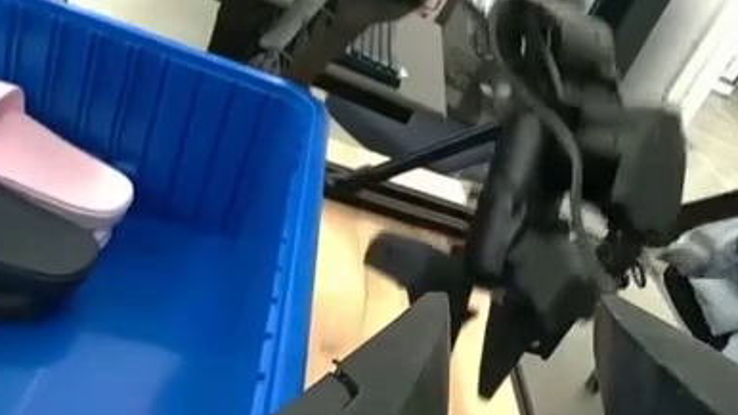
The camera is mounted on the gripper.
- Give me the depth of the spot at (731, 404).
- Estimated at 6.1 centimeters.
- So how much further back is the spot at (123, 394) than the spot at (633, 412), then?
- About 42.1 centimeters.
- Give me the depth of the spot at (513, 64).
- Roughly 39.1 centimeters from the viewpoint.
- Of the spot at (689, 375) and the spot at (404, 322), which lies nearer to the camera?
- Closer: the spot at (689, 375)
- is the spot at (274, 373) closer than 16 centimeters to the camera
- no
